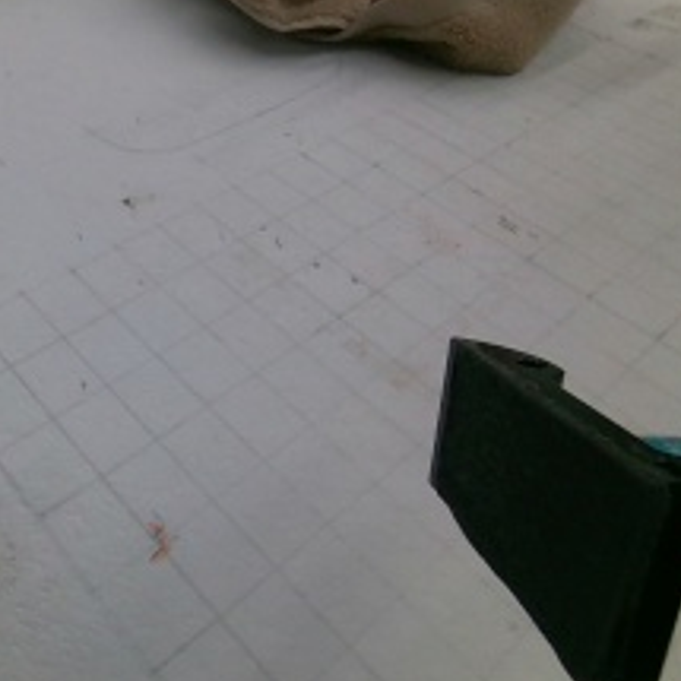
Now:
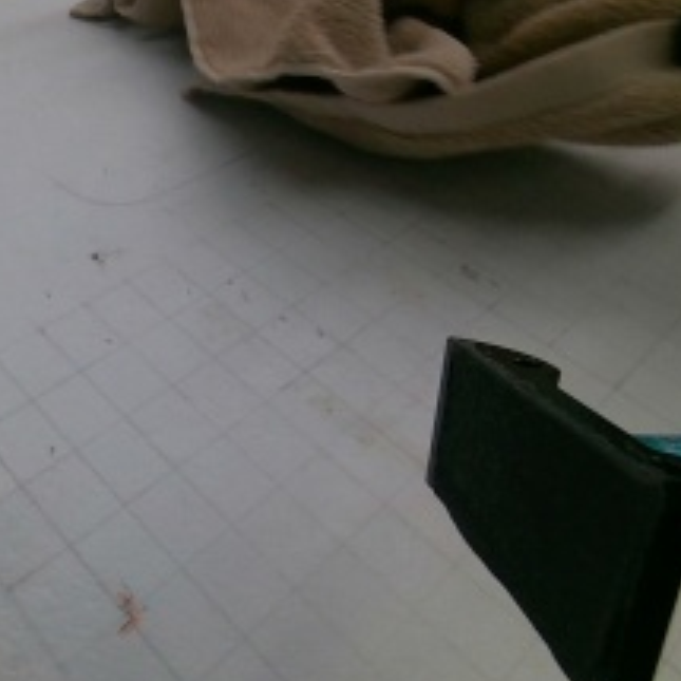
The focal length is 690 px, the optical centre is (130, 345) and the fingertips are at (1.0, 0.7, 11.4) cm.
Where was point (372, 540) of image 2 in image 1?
[405, 479]
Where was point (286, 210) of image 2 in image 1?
[320, 160]
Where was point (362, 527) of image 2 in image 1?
[396, 466]
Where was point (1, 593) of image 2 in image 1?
[33, 520]
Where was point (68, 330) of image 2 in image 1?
[99, 271]
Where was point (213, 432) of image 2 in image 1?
[245, 371]
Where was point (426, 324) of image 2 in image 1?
[462, 273]
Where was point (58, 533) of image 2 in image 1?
[89, 464]
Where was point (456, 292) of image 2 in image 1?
[494, 243]
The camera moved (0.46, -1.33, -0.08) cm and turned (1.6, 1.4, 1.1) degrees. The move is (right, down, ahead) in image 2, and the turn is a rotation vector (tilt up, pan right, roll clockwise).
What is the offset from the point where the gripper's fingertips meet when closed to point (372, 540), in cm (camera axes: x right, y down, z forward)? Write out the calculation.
Match in image 1: (405, 479)
Lens distortion: small
With the camera's turn undone = (405, 479) rotated by (-1.6, -1.4, -1.1) degrees = (390, 493)
Parallax in y = 493 − 540 = -47 px
Pixels from centre = 493 − 345 = 148 px
Depth = (focal length × move down − pixels from centre × move ahead) / parallax = (690 × (-1.33) − 148 × (-0.08)) / (-47) = (-917.7 − (-11.84)) / (-47) = -905.86 / (-47) = 19.3 cm
Right of the camera = (x − centre x) × depth / focal length = (372 − 130) × 19.3 / 690 = 6.8 cm
Down from the camera = (y − centre y) × depth / focal length = (540 − 345) × 19.3 / 690 = 5.5 cm
From the fingertips = (right, down, depth) − fingertips = (6.8, 5.5, 19.3) − (1.0, 0.7, 11.4) = (5.8, 4.8, 7.9) cm
If I closed now, would that point be between the fingertips? no
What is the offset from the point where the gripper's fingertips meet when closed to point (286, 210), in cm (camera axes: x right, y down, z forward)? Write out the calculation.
Match in image 1: (320, 160)
Lens distortion: small
With the camera's turn undone = (320, 160) rotated by (-1.6, -1.4, -1.1) degrees = (297, 178)
Parallax in y = 178 − 210 = -32 px
Pixels from centre = 178 − 345 = -167 px
Depth = (focal length × move down − pixels from centre × move ahead) / parallax = (690 × (-1.33) − (-167) × (-0.08)) / (-32) = (-917.7 − 13.36) / (-32) = -931.06 / (-32) = 29.1 cm
Right of the camera = (x − centre x) × depth / focal length = (286 − 130) × 29.1 / 690 = 6.6 cm
Down from the camera = (y − centre y) × depth / focal length = (210 − 345) × 29.1 / 690 = -5.7 cm
From the fingertips = (right, down, depth) − fingertips = (6.6, -5.7, 29.1) − (1.0, 0.7, 11.4) = (5.6, -6.4, 17.7) cm
If I closed now, would that point be between the fingertips? no
